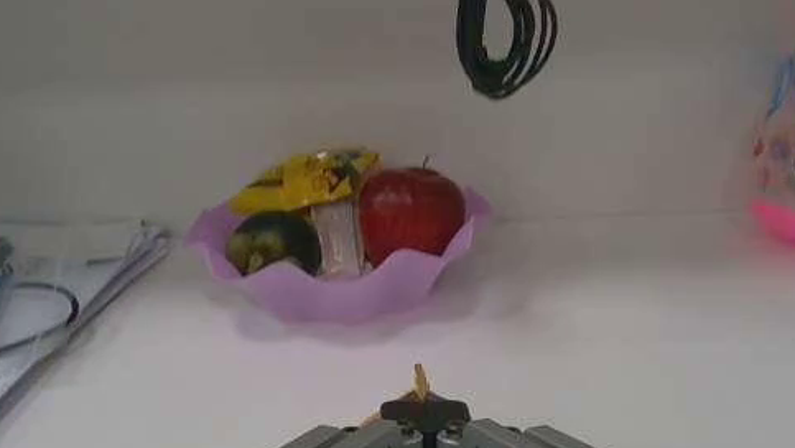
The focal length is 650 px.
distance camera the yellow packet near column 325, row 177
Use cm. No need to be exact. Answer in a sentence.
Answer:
Seen from the camera, the yellow packet near column 325, row 177 lies at a depth of 47 centimetres.
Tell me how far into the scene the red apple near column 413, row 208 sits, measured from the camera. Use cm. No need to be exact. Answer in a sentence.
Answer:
Along the camera's viewing axis, the red apple near column 413, row 208 is 45 centimetres out.
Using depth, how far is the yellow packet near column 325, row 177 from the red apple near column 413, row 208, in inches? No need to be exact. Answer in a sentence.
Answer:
The Euclidean distance from the yellow packet near column 325, row 177 to the red apple near column 413, row 208 measures 3 inches.
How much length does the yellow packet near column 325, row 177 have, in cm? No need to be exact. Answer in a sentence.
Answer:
The overall length of the yellow packet near column 325, row 177 works out to 10 centimetres.
